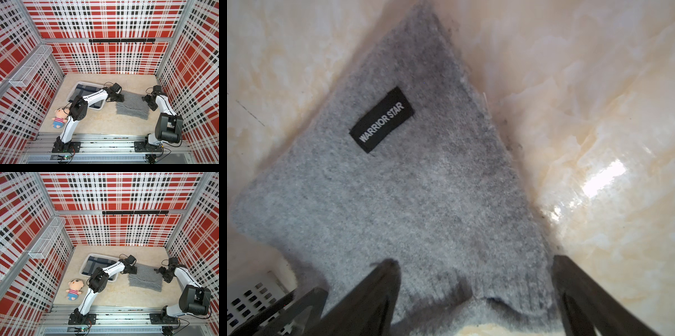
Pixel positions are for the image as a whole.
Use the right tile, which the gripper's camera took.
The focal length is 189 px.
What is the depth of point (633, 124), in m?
0.12
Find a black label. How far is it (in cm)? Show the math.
Position in the image: (382, 120)
Opposite edges: (372, 108), (391, 131)
Size in pixels = sqrt((391 - 372)^2 + (131 - 108)^2) = 30 px
Real size ≈ 2.2 cm
Distance = focal length * real size / size in pixels = 189 * 2.2 / 30 = 13.9 cm
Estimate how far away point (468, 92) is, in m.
0.13
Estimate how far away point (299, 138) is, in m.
0.18
